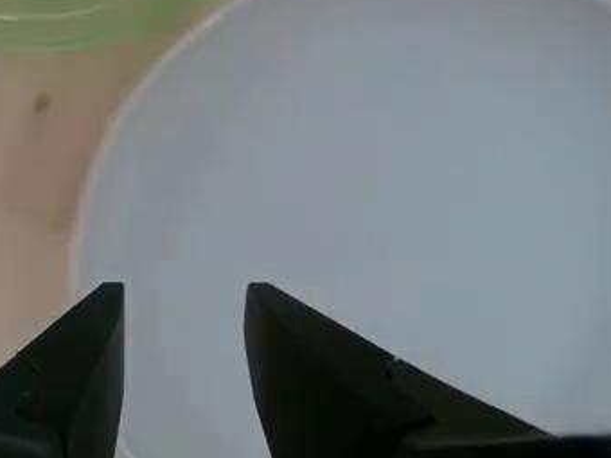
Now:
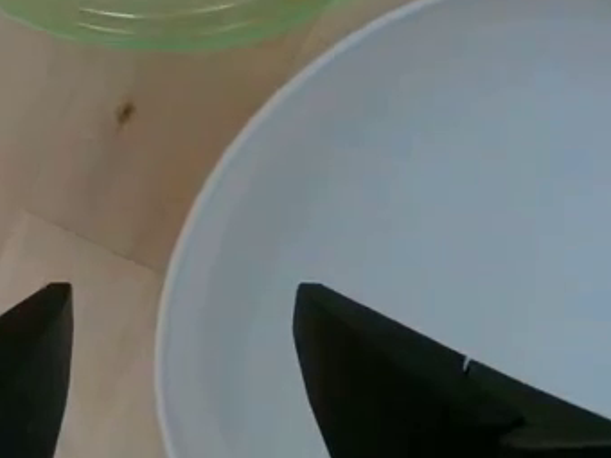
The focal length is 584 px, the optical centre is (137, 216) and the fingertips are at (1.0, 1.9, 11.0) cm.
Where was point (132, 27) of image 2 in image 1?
[42, 32]
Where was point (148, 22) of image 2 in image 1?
[54, 28]
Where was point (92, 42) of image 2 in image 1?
[11, 48]
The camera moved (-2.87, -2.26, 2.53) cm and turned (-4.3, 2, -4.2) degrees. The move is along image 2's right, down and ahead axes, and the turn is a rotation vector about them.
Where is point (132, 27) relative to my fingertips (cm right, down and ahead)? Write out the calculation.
In image 1: (42, 32)
Lens distortion: small
Without the rotation = (42, 32) rotated by (4.3, -2, 4.2) degrees = (34, -26)
Disparity in x = 34 - 132 = -98 px
Pixels from centre = 34 - 137 = -103 px
Depth = (focal length * move right - pixels from centre * move ahead) / disparity = (584 * (-2.87) - (-103) * 2.53) / (-98) = (-1676.08 - (-260.59)) / (-98) = -1415.49 / (-98) = 14.4 cm
Right of the camera = (x - centre x) * depth / focal length = (132 - 137) * 14.4 / 584 = -0.1 cm
Down from the camera = (y - centre y) * depth / focal length = (27 - 216) * 14.4 / 584 = -4.7 cm
Offset = (right, down, depth) - fingertips = (-0.1, -4.7, 14.4) - (1.0, 1.9, 11.0) = (-1.1, -6.6, 3.4) cm
Between the fingers? no
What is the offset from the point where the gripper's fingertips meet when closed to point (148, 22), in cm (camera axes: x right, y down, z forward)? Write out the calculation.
In image 1: (54, 28)
Lens distortion: small
Without the rotation = (54, 28) rotated by (4.3, -2, 4.2) degrees = (47, -29)
Disparity in x = 47 - 148 = -101 px
Pixels from centre = 47 - 137 = -90 px
Depth = (focal length * move right - pixels from centre * move ahead) / disparity = (584 * (-2.87) - (-90) * 2.53) / (-101) = (-1676.08 - (-227.7)) / (-101) = -1448.38 / (-101) = 14.3 cm
Right of the camera = (x - centre x) * depth / focal length = (148 - 137) * 14.3 / 584 = 0.3 cm
Down from the camera = (y - centre y) * depth / focal length = (22 - 216) * 14.3 / 584 = -4.8 cm
Offset = (right, down, depth) - fingertips = (0.3, -4.8, 14.3) - (1.0, 1.9, 11.0) = (-0.7, -6.7, 3.3) cm
Between the fingers? no
